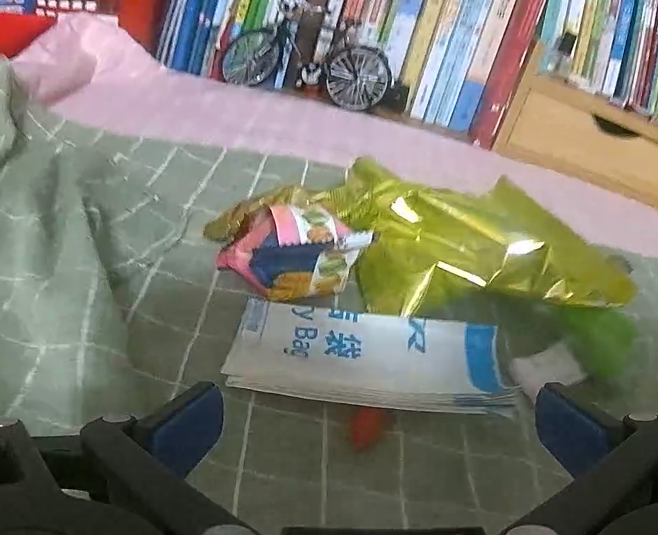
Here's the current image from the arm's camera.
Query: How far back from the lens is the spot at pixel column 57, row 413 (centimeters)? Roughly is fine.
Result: 17 centimeters
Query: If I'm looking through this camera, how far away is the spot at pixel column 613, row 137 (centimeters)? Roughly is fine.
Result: 51 centimeters
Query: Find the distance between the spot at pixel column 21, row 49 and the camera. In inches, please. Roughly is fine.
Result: 14 inches
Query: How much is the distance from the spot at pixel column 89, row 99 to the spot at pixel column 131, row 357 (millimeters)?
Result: 283 millimeters
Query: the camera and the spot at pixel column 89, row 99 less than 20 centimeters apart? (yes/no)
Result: no
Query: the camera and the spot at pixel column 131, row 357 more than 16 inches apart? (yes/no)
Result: no
